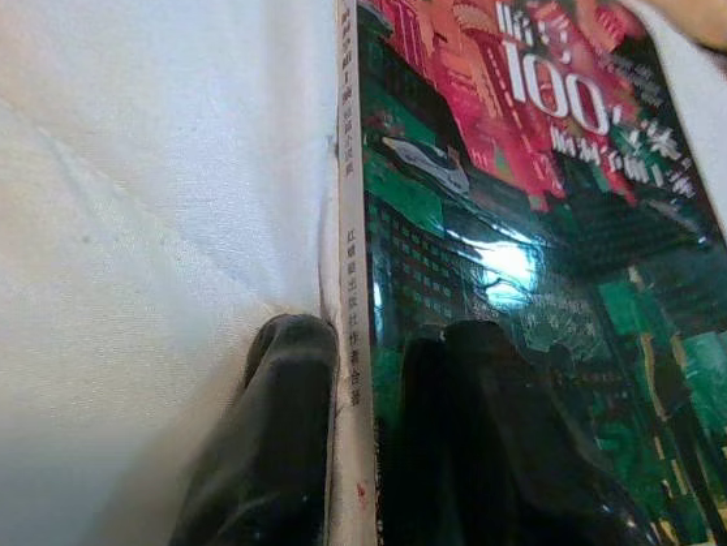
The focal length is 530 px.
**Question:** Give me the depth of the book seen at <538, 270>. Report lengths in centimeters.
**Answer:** 13.2 cm, roughly.

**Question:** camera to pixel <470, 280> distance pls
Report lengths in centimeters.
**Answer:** It's roughly 11.9 cm from the lens.

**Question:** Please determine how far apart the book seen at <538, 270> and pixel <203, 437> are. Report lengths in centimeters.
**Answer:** I get 8.8 cm.

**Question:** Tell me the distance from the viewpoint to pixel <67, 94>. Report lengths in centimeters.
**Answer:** It's 9.7 cm away.

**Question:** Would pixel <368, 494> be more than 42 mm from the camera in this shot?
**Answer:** yes

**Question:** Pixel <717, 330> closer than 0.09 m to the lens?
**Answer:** no

